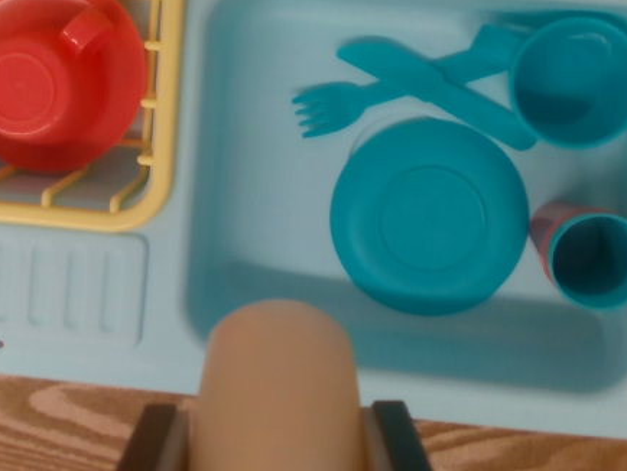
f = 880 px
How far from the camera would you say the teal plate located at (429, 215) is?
43 cm

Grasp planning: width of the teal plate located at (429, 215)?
10 cm

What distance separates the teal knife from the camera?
43 cm

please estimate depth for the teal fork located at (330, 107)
44 cm

